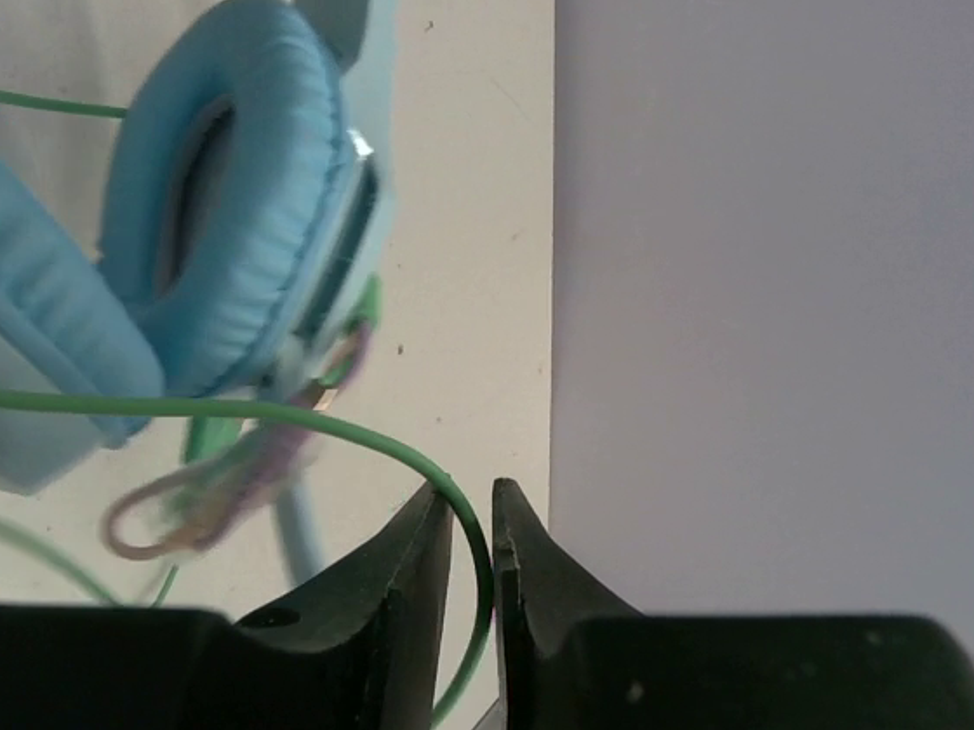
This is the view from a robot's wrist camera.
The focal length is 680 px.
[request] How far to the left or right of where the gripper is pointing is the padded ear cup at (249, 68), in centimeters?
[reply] 5.8 centimeters left
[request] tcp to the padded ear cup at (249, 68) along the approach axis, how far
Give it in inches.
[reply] 3.7 inches
